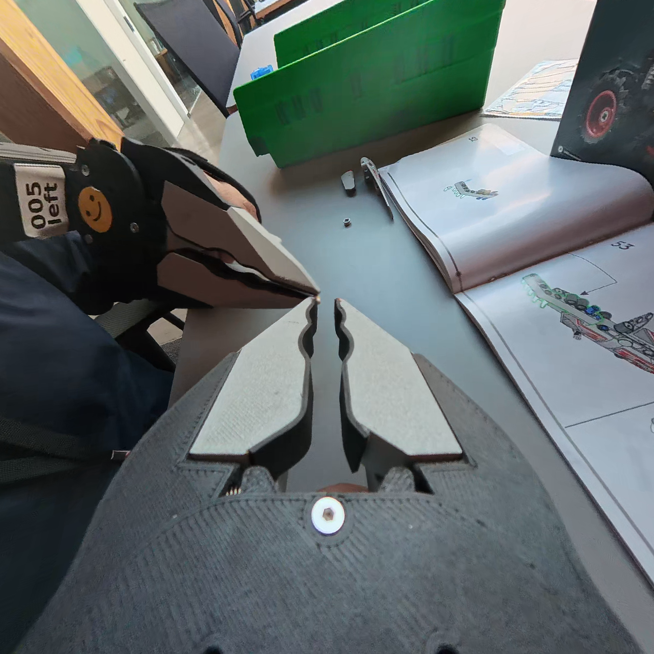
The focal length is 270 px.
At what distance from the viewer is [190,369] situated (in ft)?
0.796

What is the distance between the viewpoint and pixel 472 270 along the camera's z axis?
0.188 m

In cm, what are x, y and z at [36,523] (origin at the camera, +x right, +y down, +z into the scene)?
(-21.1, 14.3, 19.9)

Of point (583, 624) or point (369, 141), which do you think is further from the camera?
point (369, 141)

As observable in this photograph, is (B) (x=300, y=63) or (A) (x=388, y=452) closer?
(A) (x=388, y=452)

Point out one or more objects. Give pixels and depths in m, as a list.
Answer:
- small bush [346, 221]: 0.275 m
- green bin [371, 81]: 0.296 m
- tooth [349, 182]: 0.307 m
- open instruction booklet [530, 247]: 0.182 m

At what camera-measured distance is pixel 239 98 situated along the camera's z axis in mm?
319

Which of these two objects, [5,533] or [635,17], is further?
[5,533]

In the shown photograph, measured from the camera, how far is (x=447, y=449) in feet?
0.215

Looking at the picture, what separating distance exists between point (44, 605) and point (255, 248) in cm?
28.0

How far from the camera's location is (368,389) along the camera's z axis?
8.1cm

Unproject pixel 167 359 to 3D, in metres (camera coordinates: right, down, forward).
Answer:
(-0.331, 0.068, 0.568)

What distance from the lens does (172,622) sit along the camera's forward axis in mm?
38

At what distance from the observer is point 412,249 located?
0.762 feet

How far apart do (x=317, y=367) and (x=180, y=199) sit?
0.438ft

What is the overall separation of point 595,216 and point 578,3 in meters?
0.450

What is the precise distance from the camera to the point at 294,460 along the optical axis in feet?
0.250

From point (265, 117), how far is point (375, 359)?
1.222 ft
